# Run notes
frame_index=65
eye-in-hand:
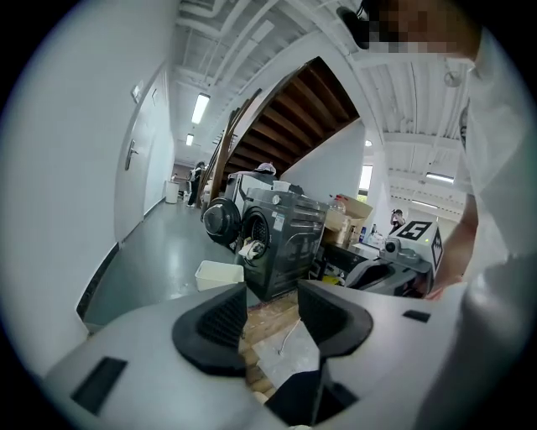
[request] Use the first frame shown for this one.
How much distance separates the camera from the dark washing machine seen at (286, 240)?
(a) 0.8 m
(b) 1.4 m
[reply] (a)
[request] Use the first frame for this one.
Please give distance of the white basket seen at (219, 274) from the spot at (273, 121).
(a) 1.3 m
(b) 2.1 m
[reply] (b)
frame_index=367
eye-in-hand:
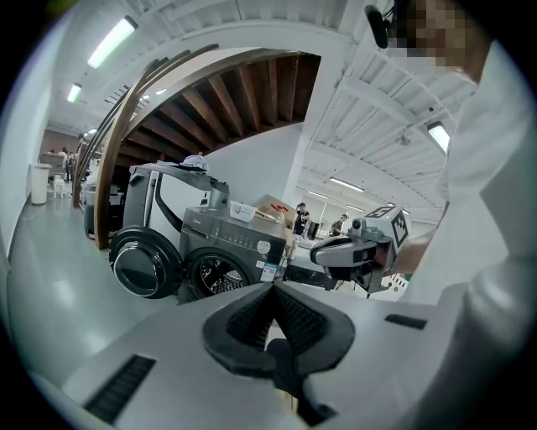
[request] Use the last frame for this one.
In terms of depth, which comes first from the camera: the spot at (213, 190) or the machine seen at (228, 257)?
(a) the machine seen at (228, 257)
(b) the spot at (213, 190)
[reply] (a)
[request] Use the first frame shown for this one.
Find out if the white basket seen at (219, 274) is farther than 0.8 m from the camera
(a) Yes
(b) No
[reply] (a)
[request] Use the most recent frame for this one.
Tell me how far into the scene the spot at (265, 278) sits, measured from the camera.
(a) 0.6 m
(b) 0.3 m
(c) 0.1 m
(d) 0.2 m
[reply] (a)
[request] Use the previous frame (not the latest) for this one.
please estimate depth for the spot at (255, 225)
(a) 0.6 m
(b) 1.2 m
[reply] (b)
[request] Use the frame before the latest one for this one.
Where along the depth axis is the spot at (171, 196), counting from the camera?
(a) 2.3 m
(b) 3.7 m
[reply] (b)
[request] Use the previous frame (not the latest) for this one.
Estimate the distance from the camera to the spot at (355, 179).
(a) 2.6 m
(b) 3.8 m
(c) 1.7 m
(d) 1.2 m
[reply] (c)
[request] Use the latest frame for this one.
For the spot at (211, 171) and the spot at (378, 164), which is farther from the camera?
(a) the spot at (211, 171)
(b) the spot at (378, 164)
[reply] (b)
